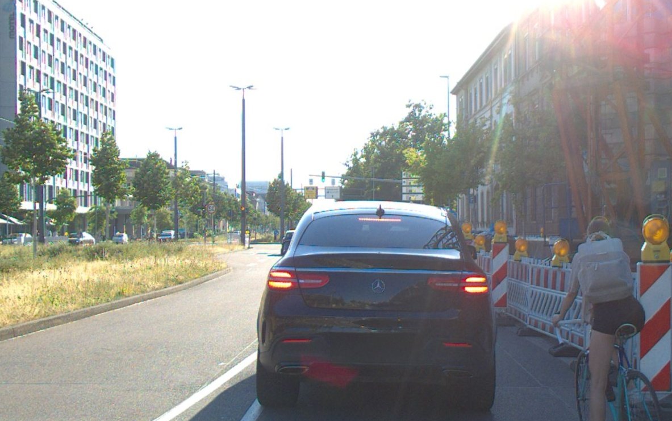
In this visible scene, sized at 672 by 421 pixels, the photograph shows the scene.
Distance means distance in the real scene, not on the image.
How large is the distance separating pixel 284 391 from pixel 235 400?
0.68 metres

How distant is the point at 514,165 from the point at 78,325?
19212 mm

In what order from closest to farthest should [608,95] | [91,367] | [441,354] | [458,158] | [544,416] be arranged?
1. [441,354]
2. [544,416]
3. [91,367]
4. [608,95]
5. [458,158]

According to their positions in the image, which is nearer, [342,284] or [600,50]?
[342,284]

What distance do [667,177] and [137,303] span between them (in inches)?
394

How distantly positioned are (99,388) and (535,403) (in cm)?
410

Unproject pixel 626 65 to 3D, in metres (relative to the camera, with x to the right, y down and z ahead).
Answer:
(4.70, -2.24, 14.56)

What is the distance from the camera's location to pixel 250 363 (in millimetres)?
10382

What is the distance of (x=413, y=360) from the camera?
22.5 ft

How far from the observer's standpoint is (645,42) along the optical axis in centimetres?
1686

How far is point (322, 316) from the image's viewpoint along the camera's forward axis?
7.12 metres

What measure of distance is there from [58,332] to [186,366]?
150 inches

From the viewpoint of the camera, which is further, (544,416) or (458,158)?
(458,158)

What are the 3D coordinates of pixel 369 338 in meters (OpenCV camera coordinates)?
(0.25, 0.92, 6.91)

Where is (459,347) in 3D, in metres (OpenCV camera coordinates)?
(0.95, 1.00, 6.97)

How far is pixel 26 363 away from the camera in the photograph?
10.2 metres

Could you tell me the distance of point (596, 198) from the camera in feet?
51.9

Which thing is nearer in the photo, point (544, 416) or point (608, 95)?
point (544, 416)

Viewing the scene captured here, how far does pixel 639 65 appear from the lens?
1532cm

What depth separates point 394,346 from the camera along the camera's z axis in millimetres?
6986

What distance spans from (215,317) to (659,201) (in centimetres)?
765

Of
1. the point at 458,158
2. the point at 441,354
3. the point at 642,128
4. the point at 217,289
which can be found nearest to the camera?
the point at 441,354

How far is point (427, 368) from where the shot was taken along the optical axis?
6913 mm
